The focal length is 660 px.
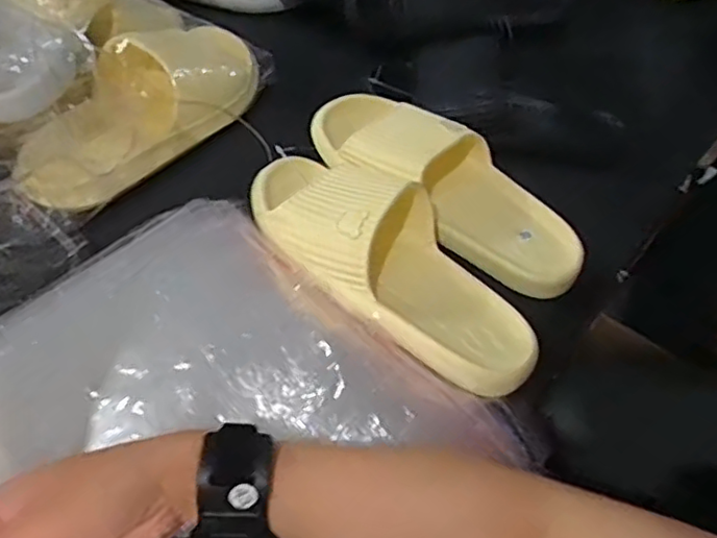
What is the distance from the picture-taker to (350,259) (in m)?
0.464

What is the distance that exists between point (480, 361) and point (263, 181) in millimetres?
214

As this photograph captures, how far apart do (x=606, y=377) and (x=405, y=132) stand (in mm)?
558

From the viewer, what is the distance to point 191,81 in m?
0.536

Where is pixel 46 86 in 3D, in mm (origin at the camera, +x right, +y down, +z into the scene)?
(-212, -125, 466)

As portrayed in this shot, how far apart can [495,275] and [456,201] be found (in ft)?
0.280

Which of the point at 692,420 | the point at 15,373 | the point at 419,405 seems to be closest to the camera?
the point at 15,373

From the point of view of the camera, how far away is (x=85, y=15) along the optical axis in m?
0.537

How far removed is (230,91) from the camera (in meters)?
0.572

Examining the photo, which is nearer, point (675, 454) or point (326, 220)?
point (326, 220)

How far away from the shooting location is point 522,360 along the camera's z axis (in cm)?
45.5

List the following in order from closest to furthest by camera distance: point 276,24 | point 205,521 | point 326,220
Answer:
point 205,521 → point 326,220 → point 276,24

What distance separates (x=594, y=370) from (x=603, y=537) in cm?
64.6

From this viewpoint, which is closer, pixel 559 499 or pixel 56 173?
pixel 559 499

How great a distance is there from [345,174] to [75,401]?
269 mm

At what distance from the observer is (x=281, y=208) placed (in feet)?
1.624

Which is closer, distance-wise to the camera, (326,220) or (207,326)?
(207,326)

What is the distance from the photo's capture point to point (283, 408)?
405mm

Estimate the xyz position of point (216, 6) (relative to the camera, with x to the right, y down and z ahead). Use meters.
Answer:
(-0.148, -0.274, 0.702)

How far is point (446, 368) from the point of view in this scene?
17.99 inches

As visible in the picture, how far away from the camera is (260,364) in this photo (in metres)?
0.416

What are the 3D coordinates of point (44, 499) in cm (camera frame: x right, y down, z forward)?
(-15.2, 11.2, 33.2)

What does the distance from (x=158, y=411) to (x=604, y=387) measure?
70.8 cm
